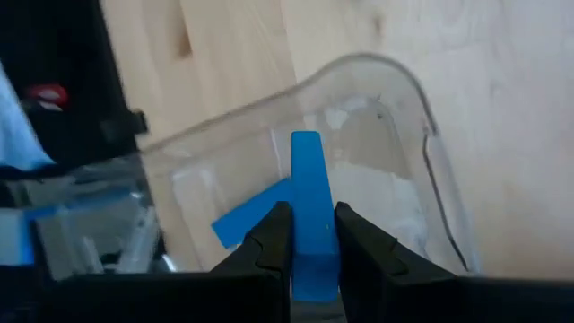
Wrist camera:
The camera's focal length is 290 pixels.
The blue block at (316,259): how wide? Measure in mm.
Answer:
13
